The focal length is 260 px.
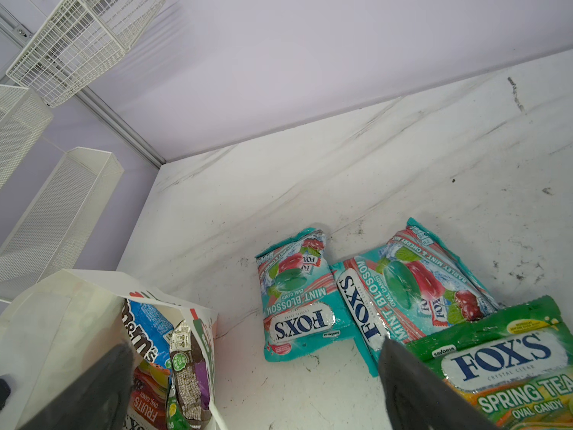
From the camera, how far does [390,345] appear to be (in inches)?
3.72

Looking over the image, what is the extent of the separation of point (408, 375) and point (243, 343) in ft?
1.213

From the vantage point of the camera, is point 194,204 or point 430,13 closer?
point 430,13

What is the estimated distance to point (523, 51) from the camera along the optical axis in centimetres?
45.4

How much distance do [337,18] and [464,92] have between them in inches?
9.42

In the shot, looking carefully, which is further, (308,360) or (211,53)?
(211,53)

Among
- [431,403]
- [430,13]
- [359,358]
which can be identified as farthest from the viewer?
[430,13]

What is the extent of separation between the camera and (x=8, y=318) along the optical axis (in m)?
0.192

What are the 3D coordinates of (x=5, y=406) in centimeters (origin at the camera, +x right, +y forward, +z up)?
(-23.0, 18.3, -14.7)

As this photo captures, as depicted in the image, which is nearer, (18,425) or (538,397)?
(18,425)

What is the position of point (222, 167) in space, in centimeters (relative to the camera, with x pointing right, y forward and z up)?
(-16.8, 64.4, 11.4)

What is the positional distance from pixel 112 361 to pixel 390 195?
420mm

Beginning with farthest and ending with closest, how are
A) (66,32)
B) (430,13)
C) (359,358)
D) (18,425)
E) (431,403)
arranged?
(66,32) → (430,13) → (359,358) → (18,425) → (431,403)

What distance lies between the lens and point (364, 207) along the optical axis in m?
0.437

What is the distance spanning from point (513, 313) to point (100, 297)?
420 mm

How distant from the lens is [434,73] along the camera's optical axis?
0.496 m

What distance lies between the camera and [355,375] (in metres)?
0.335

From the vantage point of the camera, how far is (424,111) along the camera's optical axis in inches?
18.80

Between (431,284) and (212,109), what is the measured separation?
1.865ft

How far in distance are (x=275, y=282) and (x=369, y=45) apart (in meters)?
0.415

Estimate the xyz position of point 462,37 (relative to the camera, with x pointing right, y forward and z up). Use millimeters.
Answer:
(277, 446, 266)

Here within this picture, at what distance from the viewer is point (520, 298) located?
0.317m

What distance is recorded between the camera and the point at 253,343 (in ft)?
1.314
